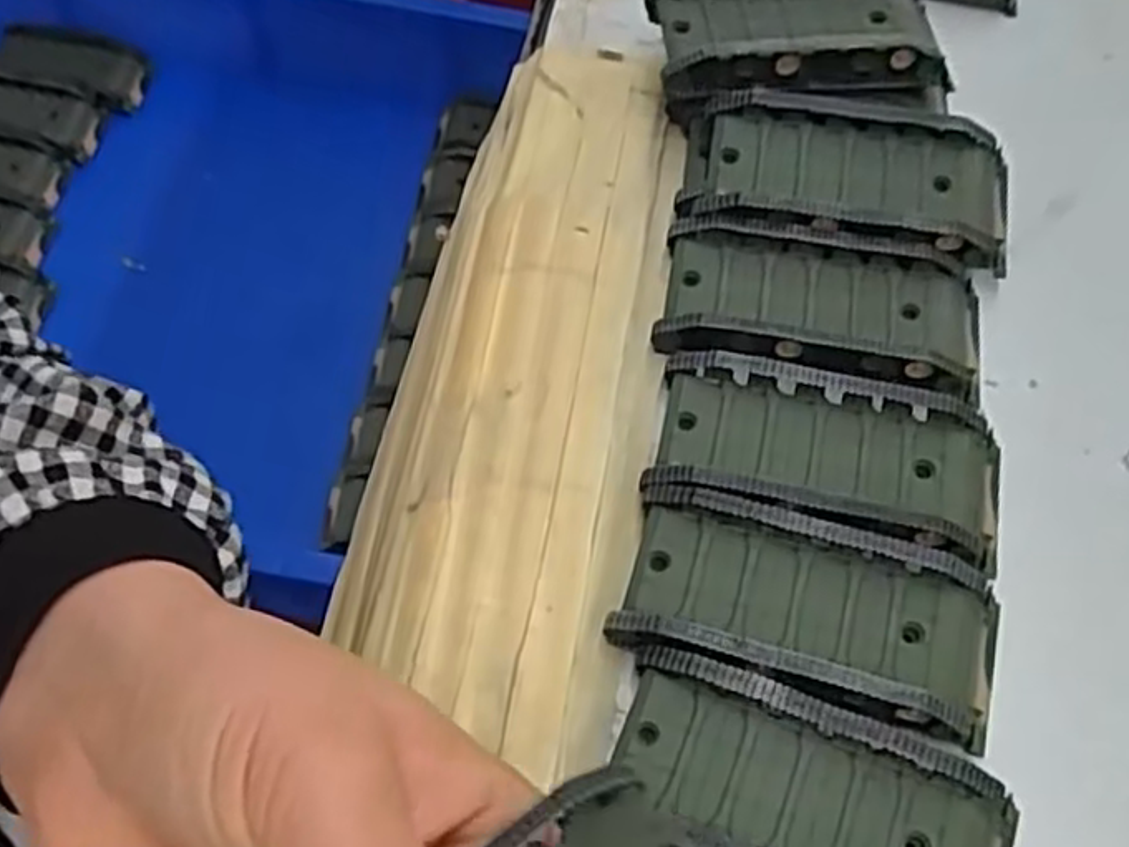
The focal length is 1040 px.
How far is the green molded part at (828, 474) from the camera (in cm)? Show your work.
Opposite edges: (665, 397), (997, 499)
Real span ≈ 9.6 cm
Span in pixels = √((997 − 665)² + (499 − 397)²) = 347 px
Distance from the camera = focal length × real span ÷ span in pixels = 1040 × 9.6 ÷ 347 = 28.8 cm
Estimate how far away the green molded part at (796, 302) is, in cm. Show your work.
Opposite edges: (666, 286), (978, 332)
Real span ≈ 9.4 cm
Span in pixels = √((978 − 666)² + (332 − 286)²) = 315 px
Distance from the camera = focal length × real span ÷ span in pixels = 1040 × 9.4 ÷ 315 = 31.0 cm
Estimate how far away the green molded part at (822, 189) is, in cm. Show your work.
Opposite edges: (688, 140), (1007, 201)
Real span ≈ 10.3 cm
Span in pixels = √((1007 − 688)² + (201 − 140)²) = 325 px
Distance from the camera = focal length × real span ÷ span in pixels = 1040 × 10.3 ÷ 325 = 33.0 cm
